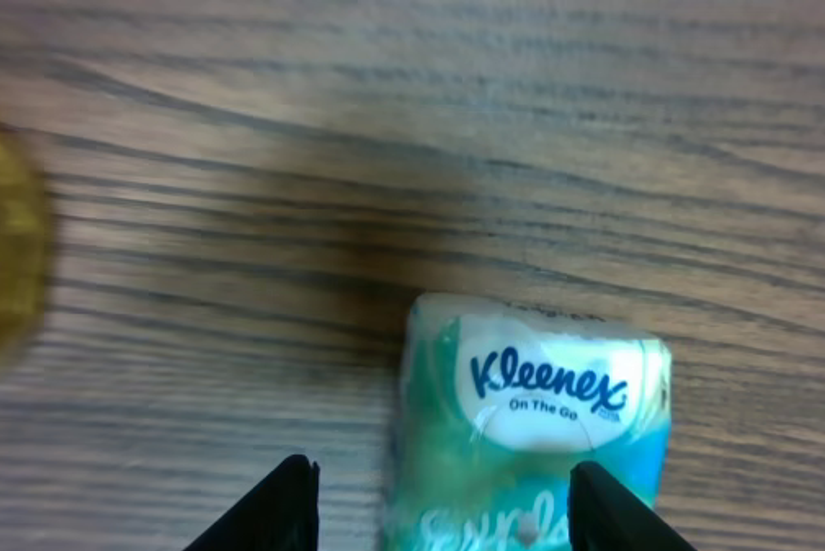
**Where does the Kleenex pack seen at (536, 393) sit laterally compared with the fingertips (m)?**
Roughly 0.015 metres right for the Kleenex pack seen at (536, 393).

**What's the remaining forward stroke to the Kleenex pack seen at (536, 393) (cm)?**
It's 1.3 centimetres.

